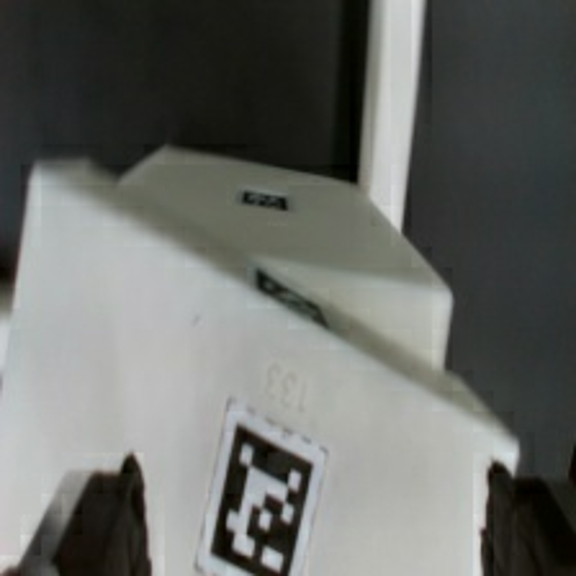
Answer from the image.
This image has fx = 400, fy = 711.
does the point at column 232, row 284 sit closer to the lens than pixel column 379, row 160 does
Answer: yep
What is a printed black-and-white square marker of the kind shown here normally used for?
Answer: Such a marker is normally used to let a camera identify an object and estimate its position and orientation.
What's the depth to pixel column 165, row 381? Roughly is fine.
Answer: 4in
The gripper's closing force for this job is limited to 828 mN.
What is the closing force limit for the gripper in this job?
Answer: The closing force limit for the gripper is 828 mN.
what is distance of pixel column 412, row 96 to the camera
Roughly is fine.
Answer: 9in
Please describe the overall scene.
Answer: A pale, angular object with flat faces fills much of the view, with another pale, angular form behind it. Dark gripper parts appear at the lower left and lower right edges. The background consists of dark grey areas divided by a white vertical strip.
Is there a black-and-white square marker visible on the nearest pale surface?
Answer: Yes, a black-and-white square marker is visible on that surface.
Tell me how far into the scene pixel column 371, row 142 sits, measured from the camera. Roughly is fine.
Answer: 9in
